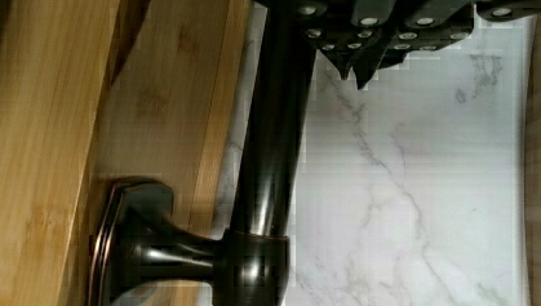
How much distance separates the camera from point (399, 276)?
206 millimeters.
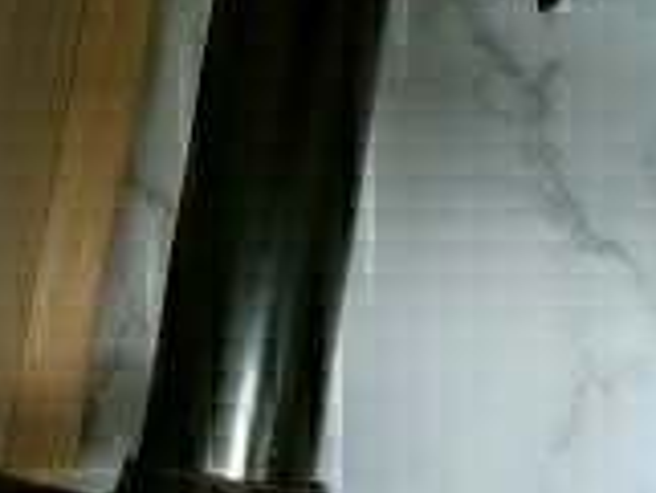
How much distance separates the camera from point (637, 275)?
216 millimeters.
